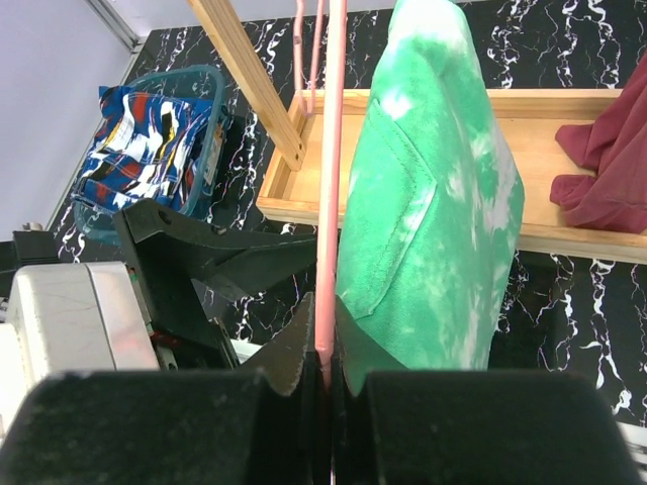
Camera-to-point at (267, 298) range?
Roughly 62.0 centimetres.

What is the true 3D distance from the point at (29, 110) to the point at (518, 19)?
Roughly 99.8 centimetres.

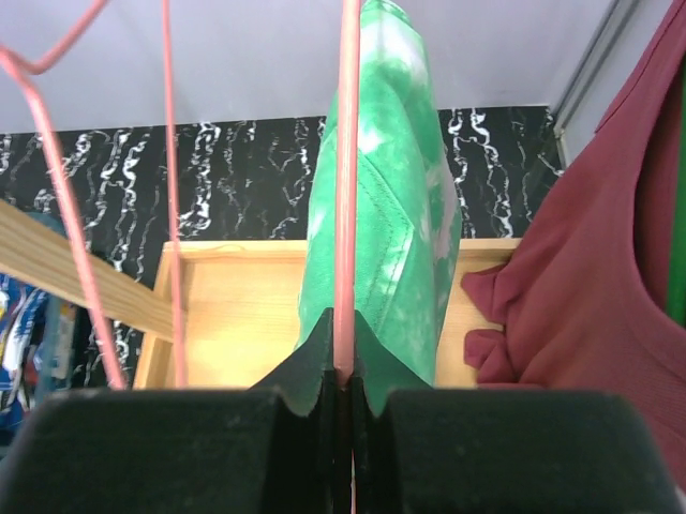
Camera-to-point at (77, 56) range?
Roughly 61.9 centimetres.

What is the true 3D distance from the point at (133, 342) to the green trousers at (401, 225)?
Roughly 56.5 centimetres.

